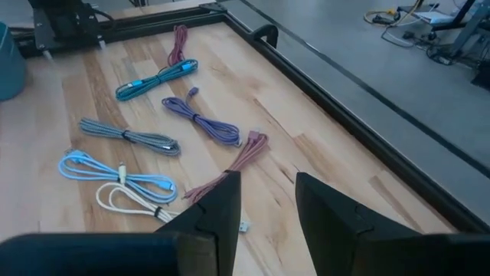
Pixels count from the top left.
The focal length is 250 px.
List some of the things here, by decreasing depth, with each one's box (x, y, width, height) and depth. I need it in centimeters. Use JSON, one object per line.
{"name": "yellow cable", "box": [364, 0, 58, 27], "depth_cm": 286.4}
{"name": "pink cable", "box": [168, 25, 20, 41], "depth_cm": 53.9}
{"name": "teal cable", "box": [116, 59, 82, 42], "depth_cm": 44.5}
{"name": "purple cable", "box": [162, 87, 79, 59], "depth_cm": 39.0}
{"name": "pink cable", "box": [184, 131, 85, 73], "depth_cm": 38.5}
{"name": "gray braided cable", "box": [79, 118, 101, 38], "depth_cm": 36.8}
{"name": "light blue cable", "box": [58, 150, 119, 54], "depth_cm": 34.2}
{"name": "white cable", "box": [96, 163, 154, 69], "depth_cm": 30.2}

